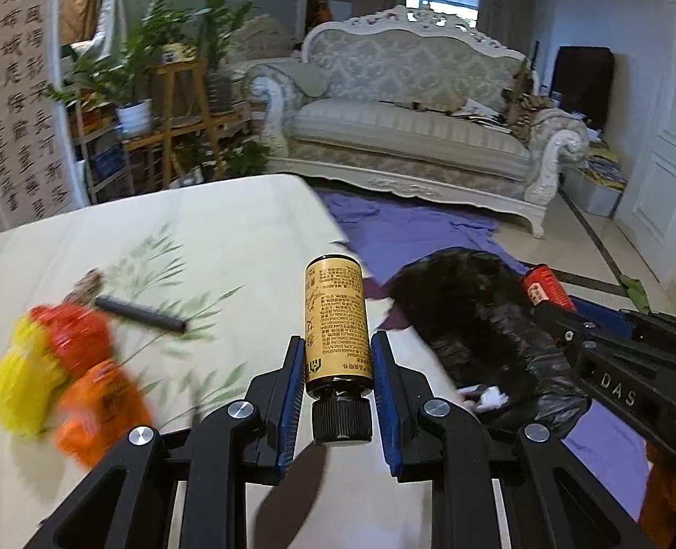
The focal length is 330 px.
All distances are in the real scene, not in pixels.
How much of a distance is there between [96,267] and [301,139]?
61.65 inches

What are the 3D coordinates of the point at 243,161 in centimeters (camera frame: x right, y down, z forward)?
(-46.3, -55.3, 151.7)

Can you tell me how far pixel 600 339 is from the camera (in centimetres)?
11.4

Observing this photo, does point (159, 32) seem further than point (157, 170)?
No

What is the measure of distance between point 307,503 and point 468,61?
2.36 metres

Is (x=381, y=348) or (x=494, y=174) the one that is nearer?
(x=381, y=348)

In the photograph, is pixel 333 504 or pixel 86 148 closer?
pixel 333 504

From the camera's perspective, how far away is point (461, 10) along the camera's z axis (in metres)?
4.00

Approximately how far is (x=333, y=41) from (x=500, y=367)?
228.4 cm

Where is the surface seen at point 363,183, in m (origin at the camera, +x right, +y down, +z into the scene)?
(0.134, -0.482, 1.722)

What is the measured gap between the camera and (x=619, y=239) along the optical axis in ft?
5.88

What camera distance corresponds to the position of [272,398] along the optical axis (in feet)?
0.28

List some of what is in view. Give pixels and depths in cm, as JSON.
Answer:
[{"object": "cream floral cloth", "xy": [204, 237], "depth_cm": 31.8}, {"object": "yellow bottle", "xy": [336, 328], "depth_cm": 11.2}, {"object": "plant stand", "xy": [175, 117], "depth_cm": 118.9}, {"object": "black stick", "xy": [141, 314], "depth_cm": 22.2}, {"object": "white sofa", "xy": [413, 117], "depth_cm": 152.0}]

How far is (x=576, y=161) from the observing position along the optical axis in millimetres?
1368

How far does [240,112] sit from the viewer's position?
137.7 cm

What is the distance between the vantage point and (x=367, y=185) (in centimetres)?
172.5

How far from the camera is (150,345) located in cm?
20.8

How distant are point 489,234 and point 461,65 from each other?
3.855 feet
